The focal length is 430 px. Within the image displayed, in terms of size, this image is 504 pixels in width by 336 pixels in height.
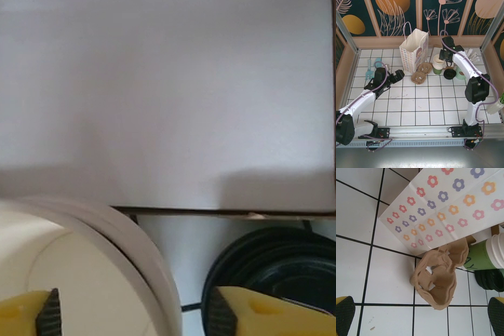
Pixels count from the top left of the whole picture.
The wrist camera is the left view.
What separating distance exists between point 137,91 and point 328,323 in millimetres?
187

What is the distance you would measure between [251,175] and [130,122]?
73 mm

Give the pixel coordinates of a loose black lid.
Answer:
[309,279]

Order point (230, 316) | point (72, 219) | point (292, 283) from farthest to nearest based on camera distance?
point (292, 283) > point (72, 219) > point (230, 316)

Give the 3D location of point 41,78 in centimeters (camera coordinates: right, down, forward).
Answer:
(-7.5, -5.3, 24.5)

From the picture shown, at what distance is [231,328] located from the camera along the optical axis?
0.255 ft

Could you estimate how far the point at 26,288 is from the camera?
220mm

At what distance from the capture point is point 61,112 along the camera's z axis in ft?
0.800

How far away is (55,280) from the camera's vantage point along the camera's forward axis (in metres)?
0.226

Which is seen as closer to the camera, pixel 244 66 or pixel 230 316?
pixel 230 316

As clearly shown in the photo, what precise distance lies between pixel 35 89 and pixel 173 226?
0.118m

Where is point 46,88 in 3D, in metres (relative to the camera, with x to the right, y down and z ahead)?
(-0.072, -0.047, 0.245)

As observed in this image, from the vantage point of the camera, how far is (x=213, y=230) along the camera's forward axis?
0.265 m

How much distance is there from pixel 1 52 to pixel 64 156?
7.5 cm

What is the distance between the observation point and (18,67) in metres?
0.246

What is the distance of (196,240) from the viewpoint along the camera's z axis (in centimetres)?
26.5

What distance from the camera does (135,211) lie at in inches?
9.48

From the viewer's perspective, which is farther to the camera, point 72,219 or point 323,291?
point 323,291
